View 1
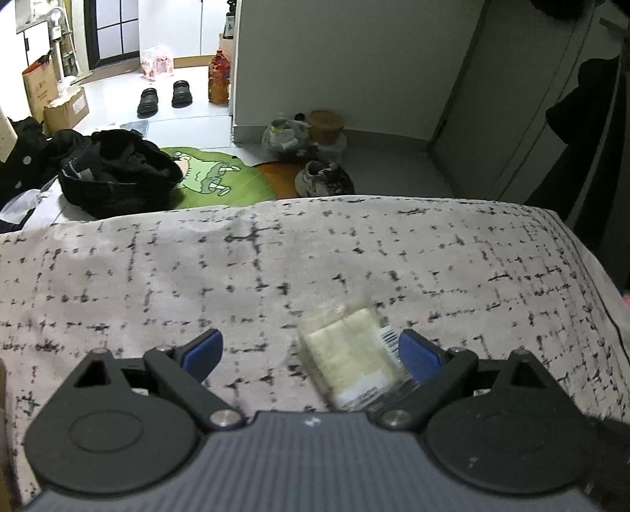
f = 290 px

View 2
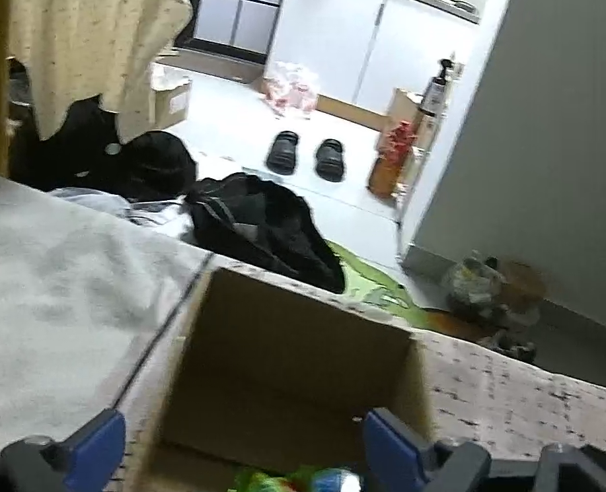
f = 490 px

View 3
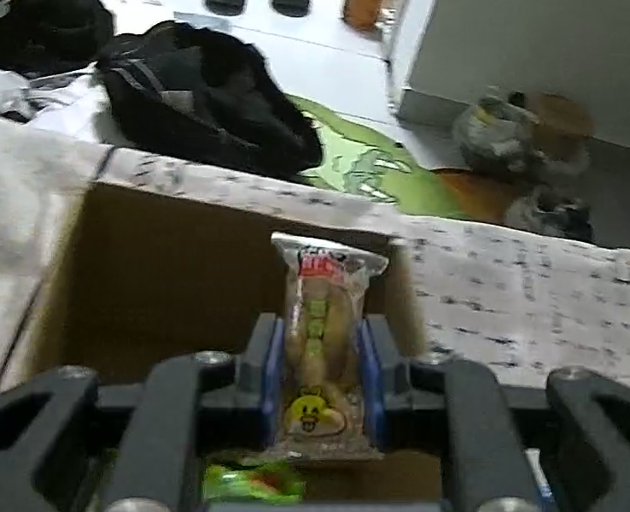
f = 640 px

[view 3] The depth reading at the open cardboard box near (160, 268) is 11.8 in.
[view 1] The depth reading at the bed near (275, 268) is 8.4 in.
